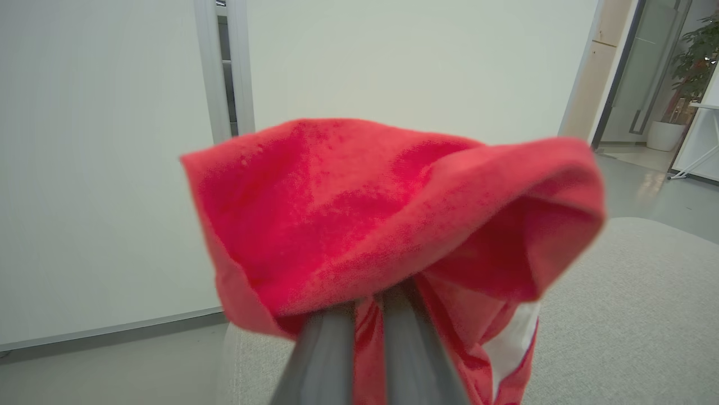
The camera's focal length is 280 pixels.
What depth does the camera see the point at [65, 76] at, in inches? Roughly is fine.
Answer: Somewhere near 18 inches.
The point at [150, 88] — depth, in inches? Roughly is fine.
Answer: Maybe 20 inches.
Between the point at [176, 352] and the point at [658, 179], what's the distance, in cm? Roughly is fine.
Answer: Around 372 centimeters, point to point.
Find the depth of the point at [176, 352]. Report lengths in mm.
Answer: Its depth is about 652 millimeters.
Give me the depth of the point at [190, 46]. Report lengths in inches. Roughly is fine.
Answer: It's 20 inches away.
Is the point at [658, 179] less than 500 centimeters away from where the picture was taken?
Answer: Yes
